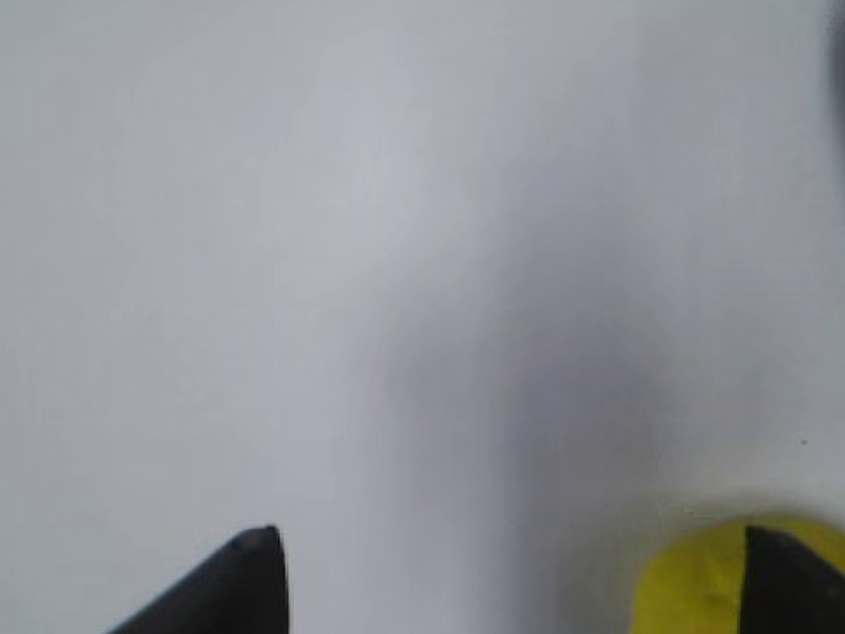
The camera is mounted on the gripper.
The gripper-frame move from the fingertips to the yellow-green fruit at pixel (701, 626) is 6.0 cm right, 9.4 cm down and 11.7 cm forward.
